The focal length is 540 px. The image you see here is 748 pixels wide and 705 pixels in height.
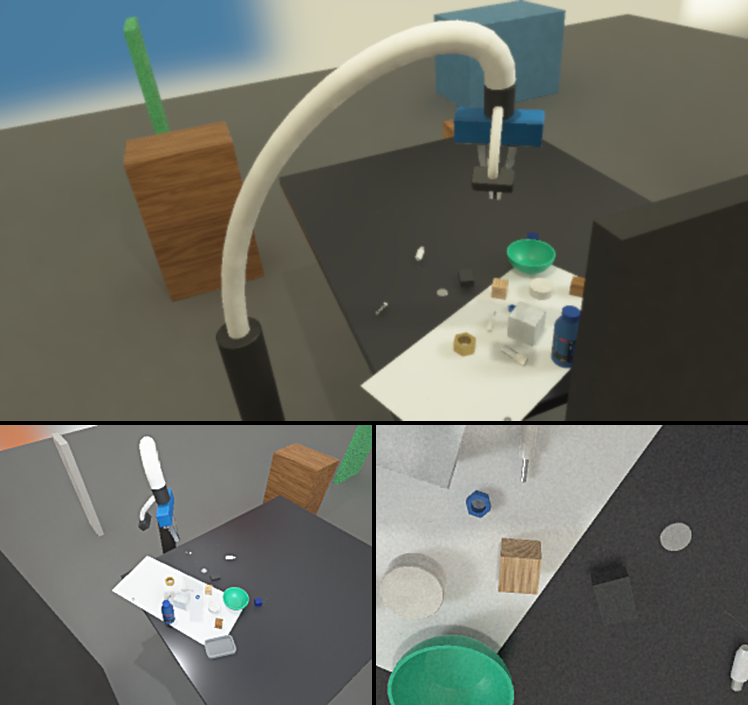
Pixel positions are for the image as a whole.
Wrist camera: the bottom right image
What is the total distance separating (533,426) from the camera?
358mm

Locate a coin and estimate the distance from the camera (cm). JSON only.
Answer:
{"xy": [676, 536], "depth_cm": 41.4}

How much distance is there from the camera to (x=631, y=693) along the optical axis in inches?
19.40

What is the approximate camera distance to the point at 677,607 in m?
0.45

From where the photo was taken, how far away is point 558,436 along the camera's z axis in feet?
1.22

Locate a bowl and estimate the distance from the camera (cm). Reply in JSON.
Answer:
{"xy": [451, 688], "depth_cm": 47.1}

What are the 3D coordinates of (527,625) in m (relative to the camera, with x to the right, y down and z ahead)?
(-0.029, 0.051, 0.448)

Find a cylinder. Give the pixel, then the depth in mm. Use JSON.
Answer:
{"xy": [413, 586], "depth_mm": 399}

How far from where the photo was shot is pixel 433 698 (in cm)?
46.4

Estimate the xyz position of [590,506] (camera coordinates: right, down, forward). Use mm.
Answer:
(21, -42, 399)

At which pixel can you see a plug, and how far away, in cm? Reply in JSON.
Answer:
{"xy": [529, 434], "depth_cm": 36.0}

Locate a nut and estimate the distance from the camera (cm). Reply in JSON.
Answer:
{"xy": [476, 510], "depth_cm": 39.0}

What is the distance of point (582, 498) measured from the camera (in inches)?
15.58

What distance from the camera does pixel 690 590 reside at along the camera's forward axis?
1.448ft

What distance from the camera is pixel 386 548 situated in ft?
1.33
